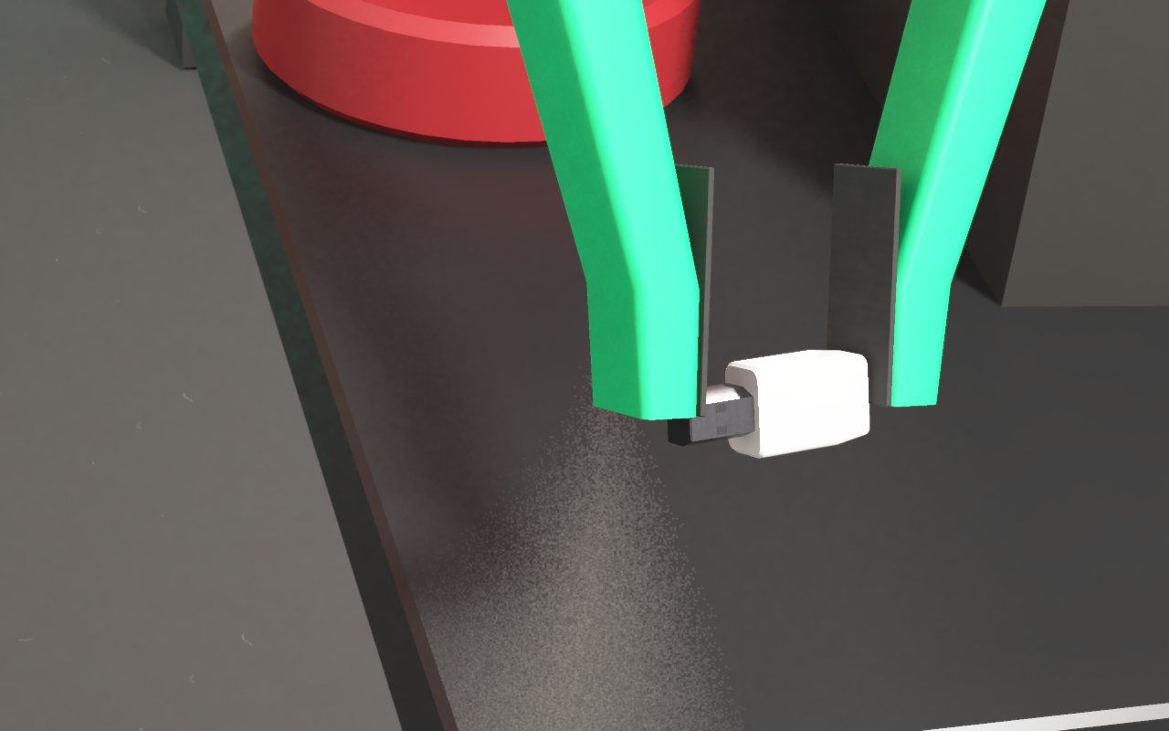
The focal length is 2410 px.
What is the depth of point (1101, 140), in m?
0.57
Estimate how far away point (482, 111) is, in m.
0.62
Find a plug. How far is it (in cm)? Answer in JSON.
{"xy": [783, 405], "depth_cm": 38.1}
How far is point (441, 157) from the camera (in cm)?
62.5
